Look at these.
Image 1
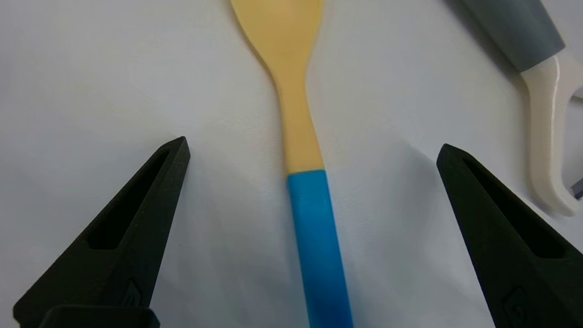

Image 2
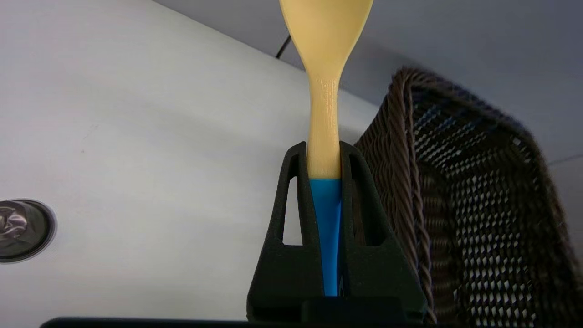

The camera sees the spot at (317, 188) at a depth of 12.2 cm.
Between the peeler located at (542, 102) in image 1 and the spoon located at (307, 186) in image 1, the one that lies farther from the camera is the peeler.
